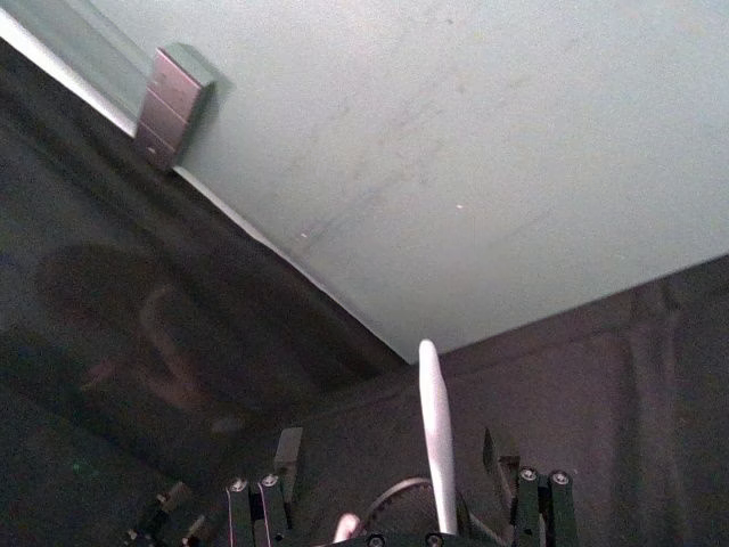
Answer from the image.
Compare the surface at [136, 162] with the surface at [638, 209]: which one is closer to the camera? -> the surface at [638, 209]
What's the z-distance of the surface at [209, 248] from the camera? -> approximately 37.9 in
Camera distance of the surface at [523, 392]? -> approximately 14.7 in
